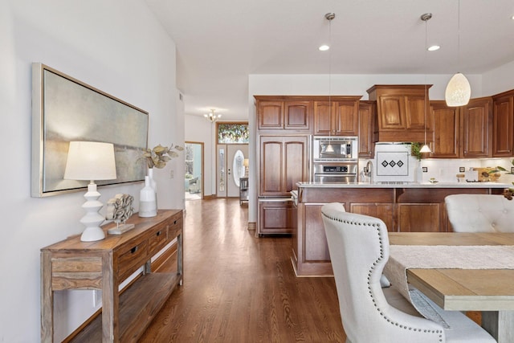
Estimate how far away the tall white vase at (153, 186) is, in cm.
247.5
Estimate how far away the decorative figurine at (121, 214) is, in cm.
182.4
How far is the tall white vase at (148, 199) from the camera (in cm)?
238.1
